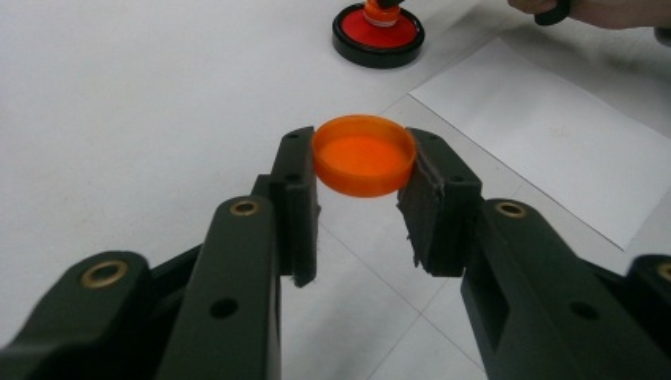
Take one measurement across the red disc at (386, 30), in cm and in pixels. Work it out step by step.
Physical size ≈ 5.5 cm
Opposite edges: (342, 25), (415, 34)
Size in pixels = √((415 - 342)² + (34 - 25)²) = 74 px
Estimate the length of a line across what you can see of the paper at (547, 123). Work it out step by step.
Physical size ≈ 14.9 cm
Opposite edges: (461, 62), (658, 203)
Size in pixels = √((658 - 461)² + (203 - 62)²) = 242 px
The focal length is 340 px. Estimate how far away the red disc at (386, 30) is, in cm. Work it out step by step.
Depth = focal length · physical size / size in pixels = 340 · 5.5 / 74 = 25.3 cm
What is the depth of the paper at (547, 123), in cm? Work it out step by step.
Depth = focal length · physical size / size in pixels = 340 · 14.9 / 242 = 20.9 cm
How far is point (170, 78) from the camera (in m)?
0.227
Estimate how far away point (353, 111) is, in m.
0.219
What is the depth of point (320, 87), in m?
0.231
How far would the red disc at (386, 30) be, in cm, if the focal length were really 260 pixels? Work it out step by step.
Depth = focal length · physical size / size in pixels = 260 · 5.5 / 74 = 19.3 cm
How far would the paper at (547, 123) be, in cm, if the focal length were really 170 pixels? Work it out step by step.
Depth = focal length · physical size / size in pixels = 170 · 14.9 / 242 = 10.5 cm
